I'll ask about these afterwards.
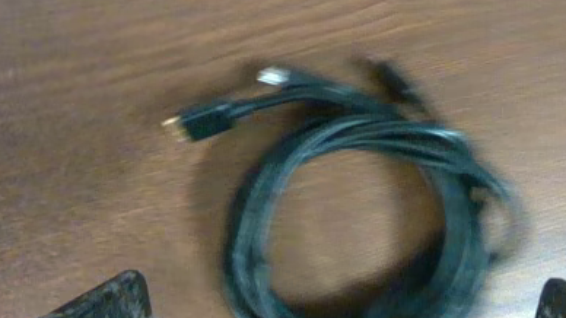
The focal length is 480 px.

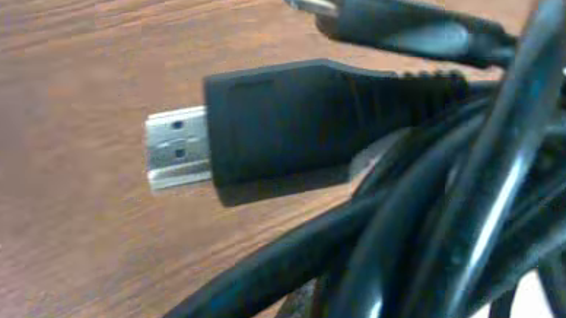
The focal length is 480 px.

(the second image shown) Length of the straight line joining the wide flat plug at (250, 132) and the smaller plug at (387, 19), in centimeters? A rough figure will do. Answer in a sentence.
Going straight from the wide flat plug at (250, 132) to the smaller plug at (387, 19) covers 4cm.

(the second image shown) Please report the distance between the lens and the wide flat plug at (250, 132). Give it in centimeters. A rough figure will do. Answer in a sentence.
The camera is separated from the wide flat plug at (250, 132) by 10cm.

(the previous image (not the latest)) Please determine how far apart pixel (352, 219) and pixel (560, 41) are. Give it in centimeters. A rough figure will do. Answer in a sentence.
The real-world distance between pixel (352, 219) and pixel (560, 41) is approximately 15cm.

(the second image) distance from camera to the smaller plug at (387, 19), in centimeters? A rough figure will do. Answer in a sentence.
The smaller plug at (387, 19) is at a depth of 10cm.

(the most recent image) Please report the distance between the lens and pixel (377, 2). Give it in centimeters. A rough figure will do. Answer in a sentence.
The image puts pixel (377, 2) at a depth of 10cm.

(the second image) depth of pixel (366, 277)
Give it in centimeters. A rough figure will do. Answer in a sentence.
As far as I can tell, pixel (366, 277) is 7cm from the camera.

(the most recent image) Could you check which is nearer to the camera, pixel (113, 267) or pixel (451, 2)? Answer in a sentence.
Between pixel (113, 267) and pixel (451, 2), the one more in the foreground is pixel (113, 267).

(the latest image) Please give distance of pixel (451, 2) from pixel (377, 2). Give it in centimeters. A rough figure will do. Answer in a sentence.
A string stretched from pixel (451, 2) to pixel (377, 2) would measure 25cm.

